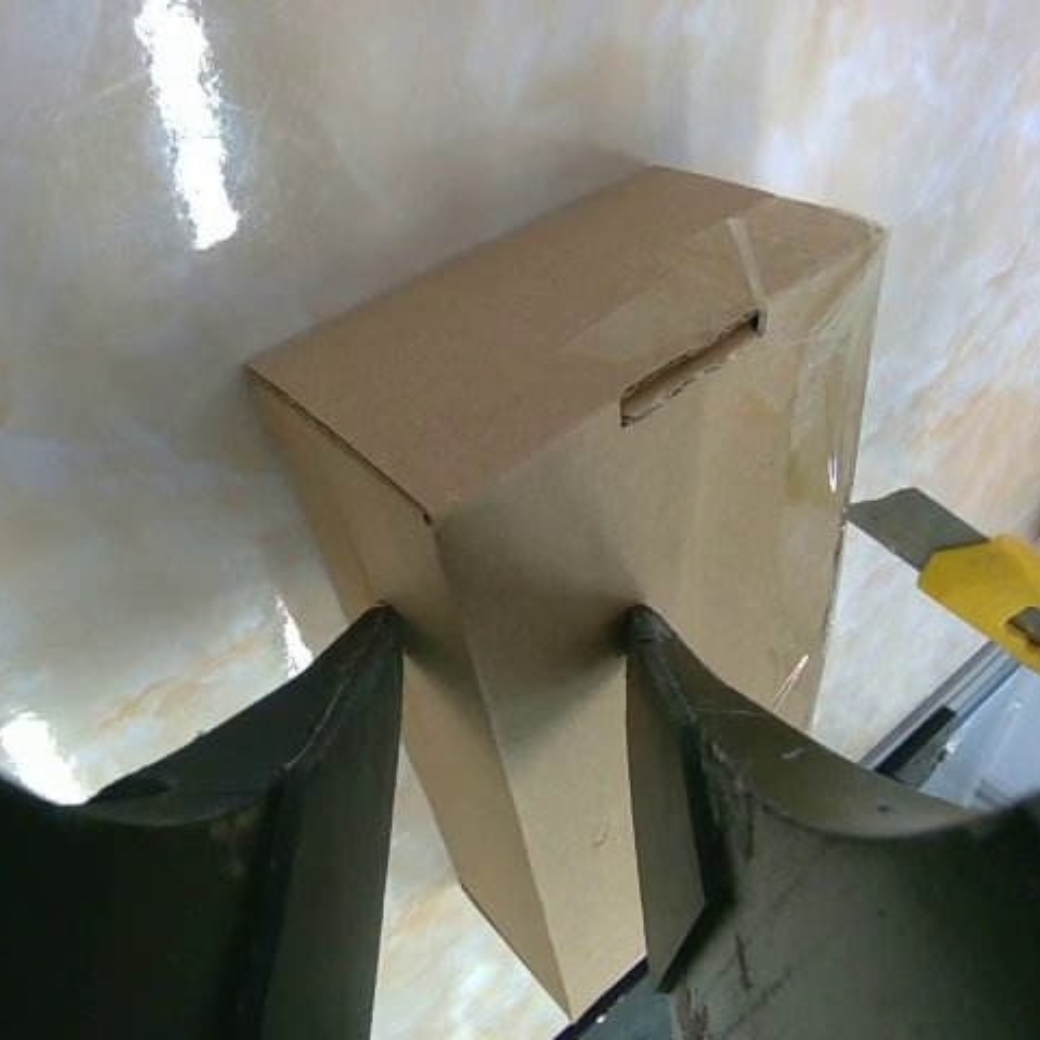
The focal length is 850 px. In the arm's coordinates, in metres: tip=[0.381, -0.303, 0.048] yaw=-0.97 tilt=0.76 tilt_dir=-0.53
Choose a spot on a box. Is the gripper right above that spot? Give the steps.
Box: pixel (590, 421)
Spot straight below the gripper: (512, 630)
Gap right in the picture: about -0.004 m
Gap up in the picture: about 0.049 m
Picture right, in the arm's axes = (cos(yaw), sin(yaw)) = (cos(-0.97), sin(-0.97)) = (0.565, -0.825)
Picture up, in the arm's axes = (-sin(yaw), cos(yaw)) = (0.825, 0.565)
Move = gap right * picture right + gap up * picture up = -0.004 * (0.565, -0.825) + 0.049 * (0.825, 0.565) = (0.038, 0.031) m
Goal = tip + move = (0.381, -0.303) + (0.038, 0.031) = (0.419, -0.272) m
Distance to move = sqrt(0.038^2 + 0.031^2) = 0.049 m
Lined up (within 0.02 m)? 0.049 >= 0.02, so no
